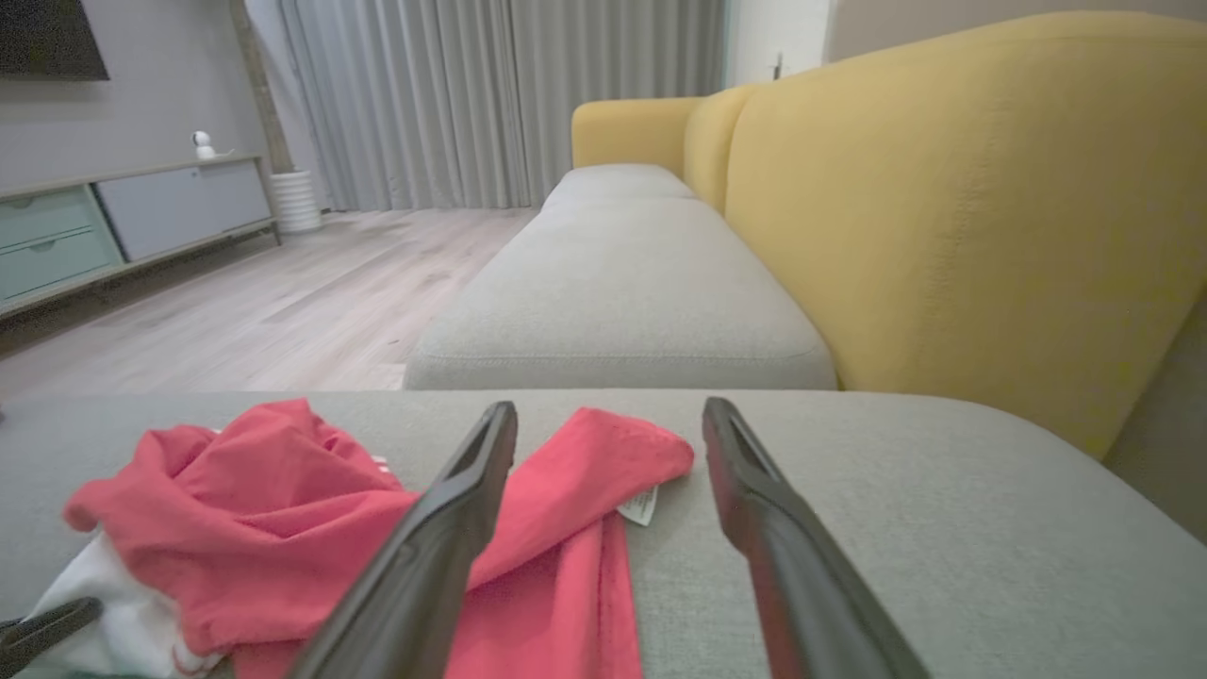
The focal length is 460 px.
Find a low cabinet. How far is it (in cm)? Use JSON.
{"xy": [141, 207], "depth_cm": 182.5}
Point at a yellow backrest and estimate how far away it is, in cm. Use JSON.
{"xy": [944, 207], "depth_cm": 44.2}
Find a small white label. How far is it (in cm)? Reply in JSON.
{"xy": [640, 504], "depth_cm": 26.8}
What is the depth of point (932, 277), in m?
0.467
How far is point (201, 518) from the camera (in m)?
0.189
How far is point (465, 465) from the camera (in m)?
0.091
